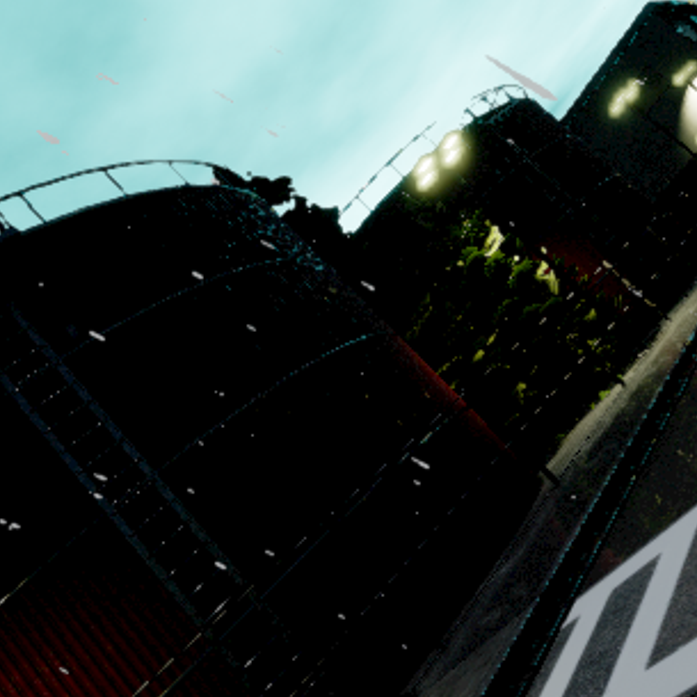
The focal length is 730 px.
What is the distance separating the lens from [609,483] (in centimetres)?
1120

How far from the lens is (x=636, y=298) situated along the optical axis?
97.4 feet

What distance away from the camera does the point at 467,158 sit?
1243 inches

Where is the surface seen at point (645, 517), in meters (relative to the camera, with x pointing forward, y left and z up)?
(9.03, -3.71, -2.04)

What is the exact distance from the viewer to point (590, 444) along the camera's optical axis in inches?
706

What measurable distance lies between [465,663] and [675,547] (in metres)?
4.24

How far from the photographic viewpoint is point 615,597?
25.6ft

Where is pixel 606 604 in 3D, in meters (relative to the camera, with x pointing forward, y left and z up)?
(7.90, -2.77, -2.61)

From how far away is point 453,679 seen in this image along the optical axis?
10.4 metres

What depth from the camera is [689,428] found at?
1050cm

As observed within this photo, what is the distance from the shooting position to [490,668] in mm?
8939

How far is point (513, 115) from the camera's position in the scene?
3109 cm

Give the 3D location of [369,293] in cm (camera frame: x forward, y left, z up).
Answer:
(2798, -99, 223)
